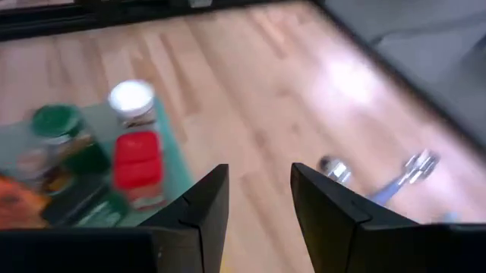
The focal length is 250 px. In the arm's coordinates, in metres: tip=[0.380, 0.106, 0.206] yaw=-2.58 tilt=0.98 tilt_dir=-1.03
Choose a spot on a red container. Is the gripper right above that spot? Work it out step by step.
Red container: pixel (138, 167)
Spot straight below the gripper: (243, 263)
Gap right in the image: about -0.112 m
Gap up in the image: about 0.073 m
Image right, in the arm's axes = (cos(yaw), sin(yaw)) = (cos(-2.58), sin(-2.58)) = (-0.846, -0.533)
Image up, in the arm's axes = (-sin(yaw), cos(yaw)) = (0.533, -0.846)
Move = gap right * image right + gap up * image up = -0.112 * (-0.846, -0.533) + 0.073 * (0.533, -0.846) = (0.134, -0.002) m
Goal = tip + move = (0.380, 0.106) + (0.134, -0.002) = (0.514, 0.104) m
Length of the move = sqrt(0.134^2 + (-0.002)^2) = 0.134 m
Lined up (within 0.02 m)? 0.134 >= 0.02, so no
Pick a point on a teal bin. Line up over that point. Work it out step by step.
Teal bin: pixel (178, 164)
Spot straight below the gripper: (243, 263)
Gap right in the image: about -0.083 m
Gap up in the image: about 0.103 m
Image right, in the arm's axes = (cos(yaw), sin(yaw)) = (cos(-2.58), sin(-2.58)) = (-0.846, -0.533)
Image up, in the arm's axes = (-sin(yaw), cos(yaw)) = (0.533, -0.846)
Move = gap right * image right + gap up * image up = -0.083 * (-0.846, -0.533) + 0.103 * (0.533, -0.846) = (0.125, -0.043) m
Goal = tip + move = (0.380, 0.106) + (0.125, -0.043) = (0.505, 0.063) m
Length of the move = sqrt(0.125^2 + (-0.043)^2) = 0.132 m
Lined up already (within 0.02 m)? 0.132 >= 0.02, so no
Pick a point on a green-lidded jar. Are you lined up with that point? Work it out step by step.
Green-lidded jar: pixel (55, 123)
Spot straight below the gripper: (243, 263)
Gap right in the image: about -0.190 m
Gap up in the image: about 0.100 m
Image right, in the arm's axes = (cos(yaw), sin(yaw)) = (cos(-2.58), sin(-2.58)) = (-0.846, -0.533)
Image up, in the arm's axes = (-sin(yaw), cos(yaw)) = (0.533, -0.846)
Move = gap right * image right + gap up * image up = -0.190 * (-0.846, -0.533) + 0.100 * (0.533, -0.846) = (0.214, 0.017) m
Goal = tip + move = (0.380, 0.106) + (0.214, 0.017) = (0.594, 0.123) m
Length of the move = sqrt(0.214^2 + 0.017^2) = 0.215 m
Lined up (within 0.02 m)? 0.215 >= 0.02, so no
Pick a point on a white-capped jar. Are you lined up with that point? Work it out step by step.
White-capped jar: pixel (132, 101)
Spot straight below the gripper: (243, 263)
Gap right in the image: about -0.126 m
Gap up in the image: about 0.138 m
Image right, in the arm's axes = (cos(yaw), sin(yaw)) = (cos(-2.58), sin(-2.58)) = (-0.846, -0.533)
Image up, in the arm's axes = (-sin(yaw), cos(yaw)) = (0.533, -0.846)
Move = gap right * image right + gap up * image up = -0.126 * (-0.846, -0.533) + 0.138 * (0.533, -0.846) = (0.180, -0.050) m
Goal = tip + move = (0.380, 0.106) + (0.180, -0.050) = (0.560, 0.056) m
Length of the move = sqrt(0.180^2 + (-0.050)^2) = 0.187 m
Lined up (within 0.02 m)? 0.187 >= 0.02, so no
